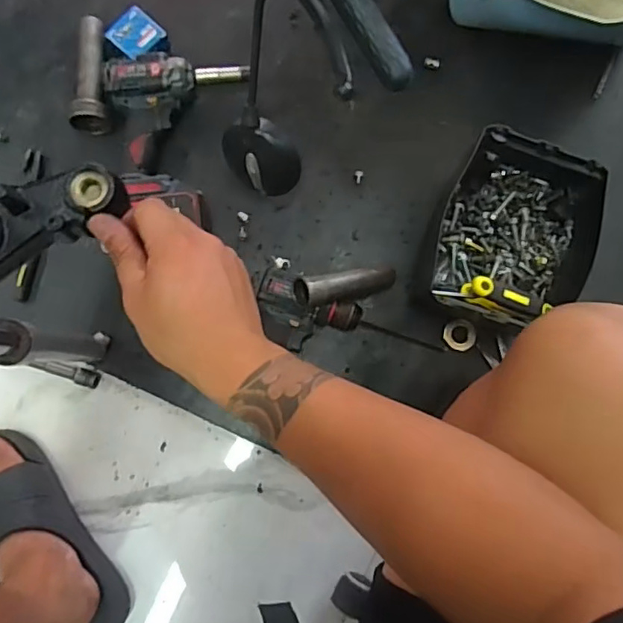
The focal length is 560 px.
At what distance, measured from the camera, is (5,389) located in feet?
2.502

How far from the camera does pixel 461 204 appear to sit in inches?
27.43

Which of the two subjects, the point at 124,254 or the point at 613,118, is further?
the point at 613,118

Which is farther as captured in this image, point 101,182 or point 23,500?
point 23,500

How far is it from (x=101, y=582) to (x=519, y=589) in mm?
623

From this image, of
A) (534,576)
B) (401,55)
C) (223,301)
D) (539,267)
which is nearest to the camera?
(534,576)

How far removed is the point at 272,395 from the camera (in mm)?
344

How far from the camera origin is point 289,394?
1.122 ft

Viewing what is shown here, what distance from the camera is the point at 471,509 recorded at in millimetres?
278

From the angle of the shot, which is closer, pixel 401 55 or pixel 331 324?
pixel 401 55

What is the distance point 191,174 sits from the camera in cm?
79.9

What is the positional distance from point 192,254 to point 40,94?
0.586 metres

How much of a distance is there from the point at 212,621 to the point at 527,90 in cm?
86.5

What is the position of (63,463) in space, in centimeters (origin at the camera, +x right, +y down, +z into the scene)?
(-32.5, 20.1, 75.0)

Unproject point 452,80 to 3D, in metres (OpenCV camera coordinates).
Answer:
(0.208, -0.338, 0.818)

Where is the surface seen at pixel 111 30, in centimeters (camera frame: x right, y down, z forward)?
(-27.0, -38.3, 78.4)

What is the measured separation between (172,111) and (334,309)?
1.129 feet

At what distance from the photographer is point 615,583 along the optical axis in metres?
0.240

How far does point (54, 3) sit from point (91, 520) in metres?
0.719

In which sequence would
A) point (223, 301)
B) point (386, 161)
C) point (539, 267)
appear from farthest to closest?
point (386, 161), point (539, 267), point (223, 301)

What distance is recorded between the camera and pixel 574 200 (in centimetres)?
70.5

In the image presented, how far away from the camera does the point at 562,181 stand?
715 millimetres

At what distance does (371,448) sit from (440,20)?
2.394 feet
